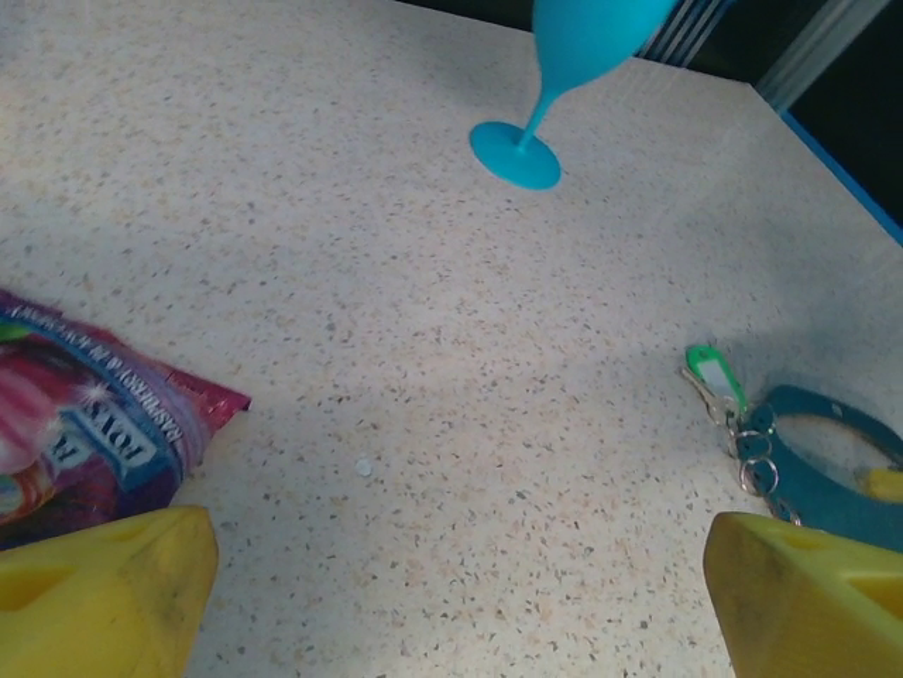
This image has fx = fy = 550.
### Guess how far the snack packet @ (85, 424) is from the lens.
(A) 31 centimetres (B) 10 centimetres (C) 5 centimetres (D) 17 centimetres
D

### Should the hand be moved left or right to match up with the snack packet @ (85, 424)?
(A) left (B) right
A

